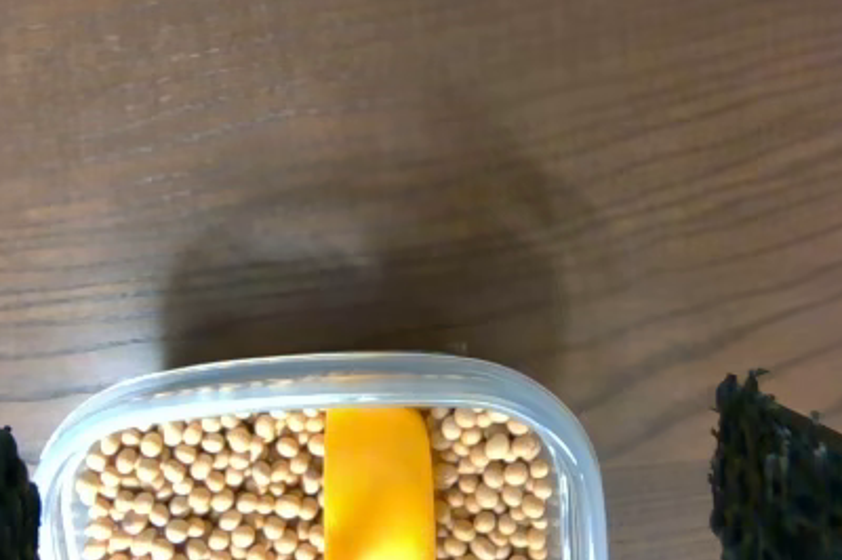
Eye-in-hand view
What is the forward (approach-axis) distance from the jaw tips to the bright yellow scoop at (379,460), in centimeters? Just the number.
7.3
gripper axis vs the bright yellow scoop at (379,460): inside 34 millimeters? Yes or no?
no
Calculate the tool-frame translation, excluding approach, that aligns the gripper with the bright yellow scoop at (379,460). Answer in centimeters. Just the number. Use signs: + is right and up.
0.9, -6.5
